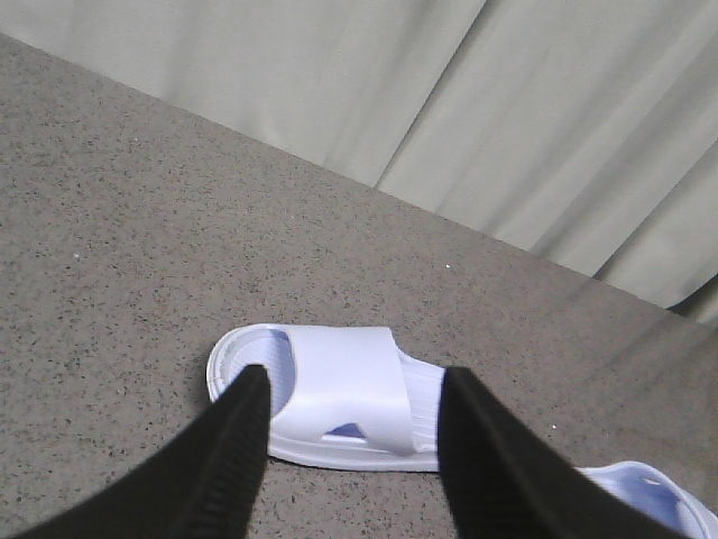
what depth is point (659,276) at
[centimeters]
In camera coordinates, point (659,276) has a depth of 84.5 cm.
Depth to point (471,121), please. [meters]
Measured from the camera, point (471,121) is 0.633 m away.
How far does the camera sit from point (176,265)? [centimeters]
Looking through the camera, point (176,265) is about 41.5 cm away.
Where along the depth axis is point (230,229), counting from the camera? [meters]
The distance from the camera to point (230,229) is 0.476 m.
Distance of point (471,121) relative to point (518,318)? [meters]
From point (518,318) to point (471,121) it is 0.229 m.
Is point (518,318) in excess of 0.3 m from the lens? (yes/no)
Yes.
